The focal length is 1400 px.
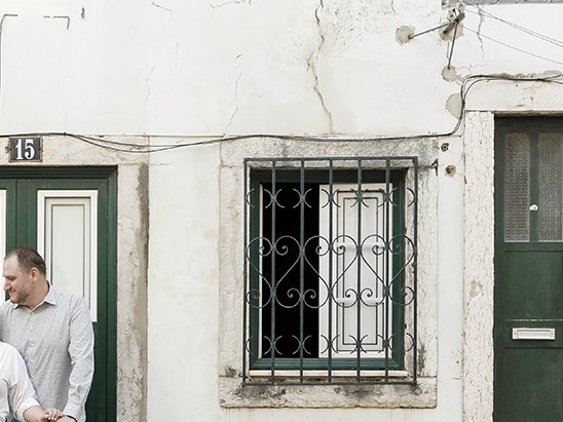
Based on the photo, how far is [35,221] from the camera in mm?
7440

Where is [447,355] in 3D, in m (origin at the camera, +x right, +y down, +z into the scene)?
(0.85, 0.74, 7.40)

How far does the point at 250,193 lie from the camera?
7.41 m

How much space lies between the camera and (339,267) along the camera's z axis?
294 inches

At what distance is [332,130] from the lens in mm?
7391

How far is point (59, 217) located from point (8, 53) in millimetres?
915

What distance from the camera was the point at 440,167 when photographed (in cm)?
740

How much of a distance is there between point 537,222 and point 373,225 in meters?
0.87

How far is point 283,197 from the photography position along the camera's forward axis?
748cm

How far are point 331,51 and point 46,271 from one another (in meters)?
1.88

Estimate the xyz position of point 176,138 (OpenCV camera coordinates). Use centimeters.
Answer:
(-55, -38, 734)

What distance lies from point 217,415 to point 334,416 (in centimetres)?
60

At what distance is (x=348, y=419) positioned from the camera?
7357 millimetres

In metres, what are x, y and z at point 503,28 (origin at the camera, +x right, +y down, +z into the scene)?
(1.15, -0.95, 7.39)

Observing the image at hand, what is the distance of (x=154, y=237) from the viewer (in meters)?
7.33

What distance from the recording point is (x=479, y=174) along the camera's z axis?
739cm
